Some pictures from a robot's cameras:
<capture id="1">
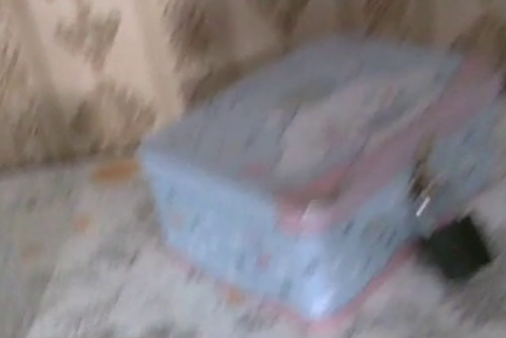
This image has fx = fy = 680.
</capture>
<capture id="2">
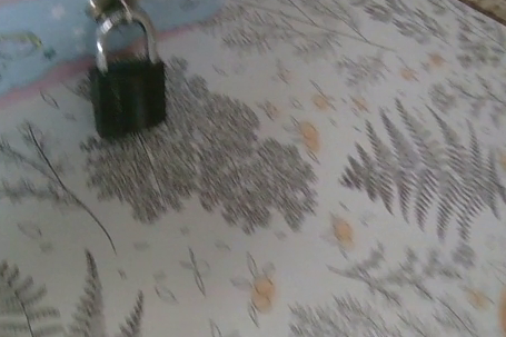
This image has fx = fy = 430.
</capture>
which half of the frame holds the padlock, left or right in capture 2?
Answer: Left.
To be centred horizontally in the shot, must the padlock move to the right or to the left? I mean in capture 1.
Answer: Left.
